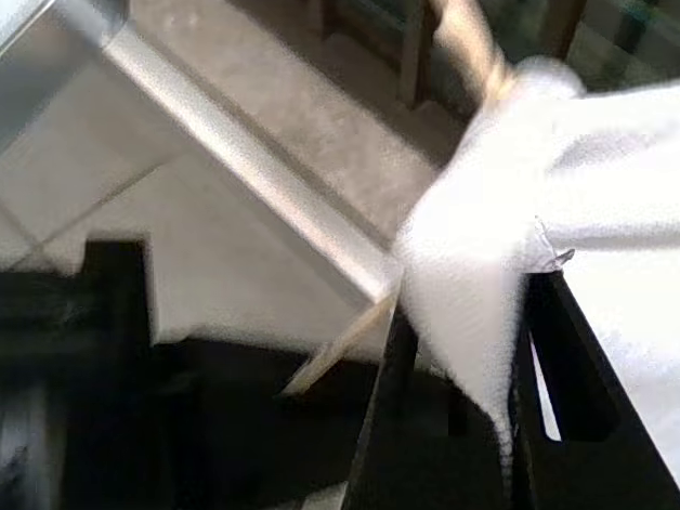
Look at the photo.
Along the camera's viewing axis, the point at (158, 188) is 101.7 cm out.
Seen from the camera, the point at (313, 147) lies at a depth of 76.2 cm.
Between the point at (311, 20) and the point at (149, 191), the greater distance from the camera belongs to the point at (149, 191).
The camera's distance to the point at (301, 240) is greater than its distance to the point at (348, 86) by 19.9 cm.
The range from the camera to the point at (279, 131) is 77.7 cm.
